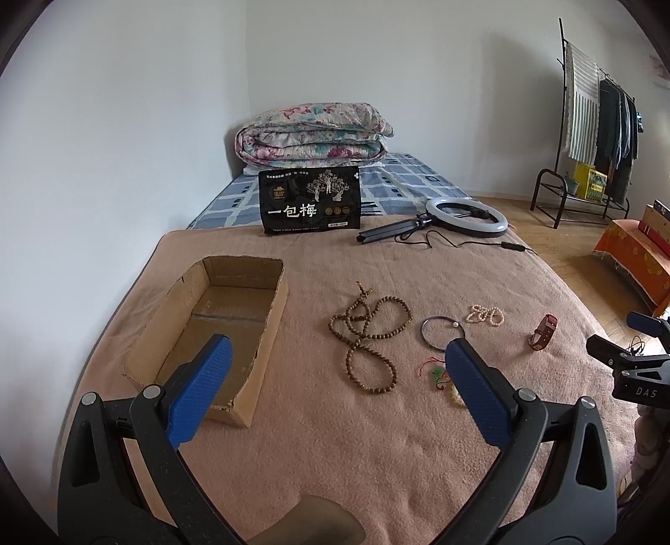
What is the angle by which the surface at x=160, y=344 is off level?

around 79 degrees

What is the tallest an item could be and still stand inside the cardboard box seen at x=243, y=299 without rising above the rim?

around 56 mm

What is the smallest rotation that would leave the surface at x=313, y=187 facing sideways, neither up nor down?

around 13 degrees

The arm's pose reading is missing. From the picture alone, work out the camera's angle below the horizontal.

around 36 degrees

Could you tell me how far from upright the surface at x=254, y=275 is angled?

around 9 degrees

